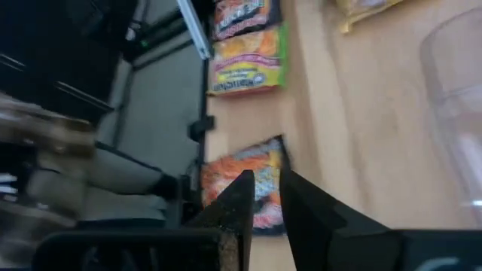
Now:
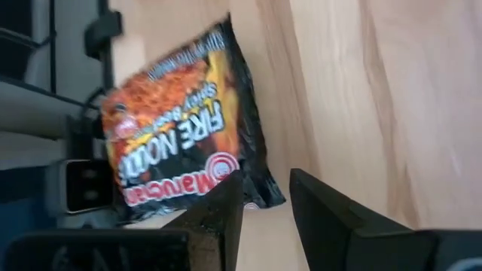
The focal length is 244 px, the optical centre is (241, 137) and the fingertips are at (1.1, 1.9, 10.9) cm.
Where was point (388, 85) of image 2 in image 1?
[366, 178]
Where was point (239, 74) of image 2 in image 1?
[285, 163]
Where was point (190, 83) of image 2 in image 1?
[259, 165]
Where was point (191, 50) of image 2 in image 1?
[260, 147]
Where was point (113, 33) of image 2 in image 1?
[207, 128]
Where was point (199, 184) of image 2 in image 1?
[261, 222]
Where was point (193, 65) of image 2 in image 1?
[260, 155]
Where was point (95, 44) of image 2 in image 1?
[195, 133]
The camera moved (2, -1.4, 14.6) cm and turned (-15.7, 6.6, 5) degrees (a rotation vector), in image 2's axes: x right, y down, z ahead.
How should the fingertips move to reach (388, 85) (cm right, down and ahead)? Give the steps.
In image 1: (366, 178)
Lens distortion: small
Without the rotation = (366, 178) rotated by (15.7, -6.6, -5) degrees = (332, 101)
Shift in x = 332 - 388 = -56 px
Pixels from centre = 332 - 241 = 91 px
Depth = (focal length * move right - pixels from centre * move ahead) / shift = (244 * 2 - 91 * 14.6) / (-56) = (488 - 1328.6) / (-56) = -840.6 / (-56) = 15.0 cm
Right of the camera = (x - centre x) * depth / focal length = (388 - 241) * 15.0 / 244 = 9.0 cm
Down from the camera = (y - centre y) * depth / focal length = (85 - 137) * 15.0 / 244 = -3.2 cm
From the fingertips = (right, down, depth) - fingertips = (9.0, -3.2, 15.0) - (1.1, 1.9, 10.9) = (7.9, -5.1, 4.1) cm
Would closing now pinch that exact spot? no
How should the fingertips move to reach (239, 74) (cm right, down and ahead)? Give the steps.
In image 1: (285, 163)
Lens distortion: small
Without the rotation = (285, 163) rotated by (15.7, -6.6, -5) degrees = (256, 93)
Shift in y = 93 - 74 = 19 px
Pixels from centre = 93 - 137 = -44 px
Depth = (focal length * move down - pixels from centre * move ahead) / shift = (244 * (-1.4) - (-44) * 14.6) / 19 = (-341.6 - (-642.4)) / 19 = 300.8 / 19 = 15.8 cm
Right of the camera = (x - centre x) * depth / focal length = (239 - 241) * 15.8 / 244 = -0.1 cm
Down from the camera = (y - centre y) * depth / focal length = (74 - 137) * 15.8 / 244 = -4.1 cm
From the fingertips = (right, down, depth) - fingertips = (-0.1, -4.1, 15.8) - (1.1, 1.9, 10.9) = (-1.2, -6.0, 4.9) cm
Would closing now pinch that exact spot? no
